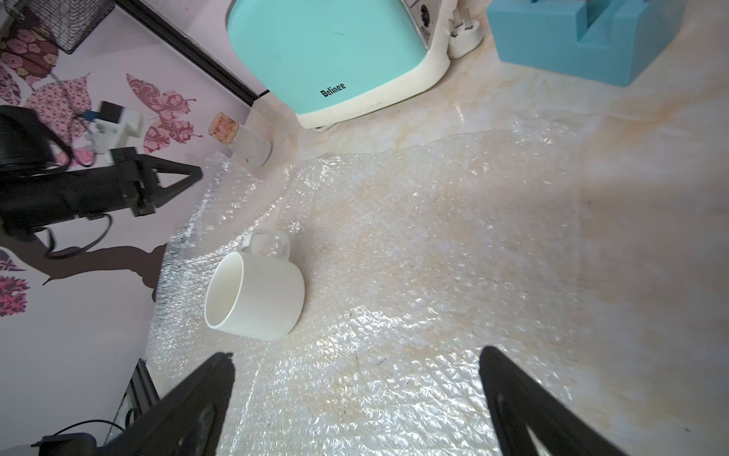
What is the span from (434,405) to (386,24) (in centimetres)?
32.1

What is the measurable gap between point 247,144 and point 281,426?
459 mm

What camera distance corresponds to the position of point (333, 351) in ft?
0.901

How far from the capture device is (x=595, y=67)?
0.641ft

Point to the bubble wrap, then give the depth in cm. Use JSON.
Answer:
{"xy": [434, 257], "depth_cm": 24.1}

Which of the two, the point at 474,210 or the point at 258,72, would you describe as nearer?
the point at 474,210

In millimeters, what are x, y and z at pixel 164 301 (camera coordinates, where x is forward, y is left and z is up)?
(671, 502, -199)

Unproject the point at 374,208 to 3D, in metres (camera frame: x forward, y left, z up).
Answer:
(0.313, -0.023, 0.014)

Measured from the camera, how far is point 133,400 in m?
0.574

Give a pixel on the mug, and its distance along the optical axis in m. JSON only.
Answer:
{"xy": [256, 295], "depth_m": 0.278}

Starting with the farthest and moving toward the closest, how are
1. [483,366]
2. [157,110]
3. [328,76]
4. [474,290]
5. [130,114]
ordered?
[157,110] > [130,114] > [328,76] > [474,290] > [483,366]

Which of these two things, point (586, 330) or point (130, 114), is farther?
point (130, 114)

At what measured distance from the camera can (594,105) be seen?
0.201 meters

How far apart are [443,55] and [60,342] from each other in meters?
0.881

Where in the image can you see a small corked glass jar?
[240, 138]

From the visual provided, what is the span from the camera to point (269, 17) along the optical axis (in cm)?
28.4

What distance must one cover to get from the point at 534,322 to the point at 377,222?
17.1cm

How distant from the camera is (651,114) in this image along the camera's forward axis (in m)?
0.177

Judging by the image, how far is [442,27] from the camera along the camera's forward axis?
0.287 metres

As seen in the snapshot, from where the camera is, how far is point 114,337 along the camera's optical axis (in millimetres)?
607
